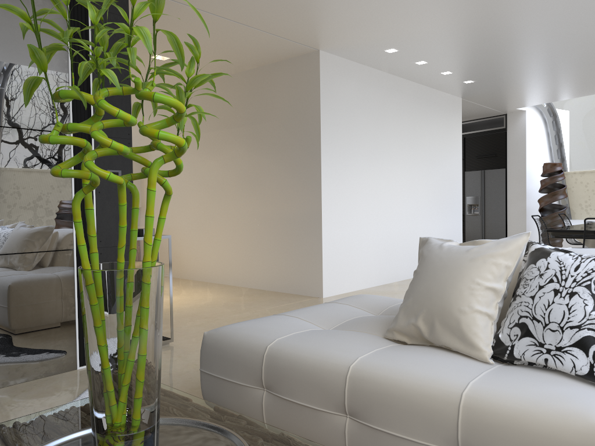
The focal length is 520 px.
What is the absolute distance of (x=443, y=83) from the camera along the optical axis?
7757 millimetres

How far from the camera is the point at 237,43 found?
572 cm

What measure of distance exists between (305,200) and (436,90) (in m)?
3.39

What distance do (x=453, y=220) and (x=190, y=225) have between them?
4308mm

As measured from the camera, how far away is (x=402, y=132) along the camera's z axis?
739 centimetres

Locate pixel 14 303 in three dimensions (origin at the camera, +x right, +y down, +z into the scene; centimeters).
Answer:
(-175, 50, 319)

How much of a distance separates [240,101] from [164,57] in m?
1.17

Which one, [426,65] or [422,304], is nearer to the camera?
[422,304]

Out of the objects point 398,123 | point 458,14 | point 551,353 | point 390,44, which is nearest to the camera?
point 551,353

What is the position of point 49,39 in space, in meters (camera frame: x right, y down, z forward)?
(-1.60, -1.19, 3.32)

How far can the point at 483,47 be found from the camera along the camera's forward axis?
6004 millimetres

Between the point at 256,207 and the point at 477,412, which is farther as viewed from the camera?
the point at 256,207

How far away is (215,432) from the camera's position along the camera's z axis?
1.50 metres

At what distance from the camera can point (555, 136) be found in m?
10.6

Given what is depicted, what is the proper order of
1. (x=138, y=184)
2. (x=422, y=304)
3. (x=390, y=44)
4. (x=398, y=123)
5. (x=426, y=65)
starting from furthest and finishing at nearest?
(x=138, y=184)
(x=398, y=123)
(x=426, y=65)
(x=390, y=44)
(x=422, y=304)

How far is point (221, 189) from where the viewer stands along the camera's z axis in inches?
286

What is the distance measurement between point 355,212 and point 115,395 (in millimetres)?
5514

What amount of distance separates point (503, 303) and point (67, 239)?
272cm

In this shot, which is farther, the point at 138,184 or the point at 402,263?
the point at 138,184

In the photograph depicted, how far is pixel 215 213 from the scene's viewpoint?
736 cm

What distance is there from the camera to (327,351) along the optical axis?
2.15 metres

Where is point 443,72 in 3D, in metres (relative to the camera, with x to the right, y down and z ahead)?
(2.01, -2.07, 7.12)

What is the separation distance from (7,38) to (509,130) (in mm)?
9453
